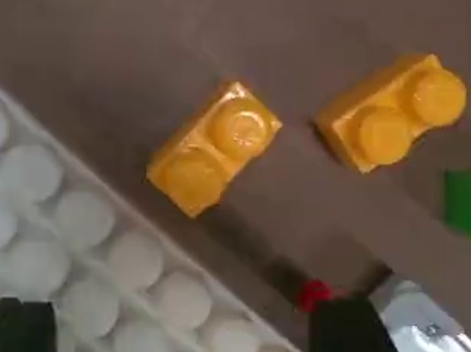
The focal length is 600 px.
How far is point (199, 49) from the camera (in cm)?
31.0
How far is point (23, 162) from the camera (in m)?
0.267
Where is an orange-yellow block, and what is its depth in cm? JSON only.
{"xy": [194, 168], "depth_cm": 26.2}
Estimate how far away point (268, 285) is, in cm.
32.8
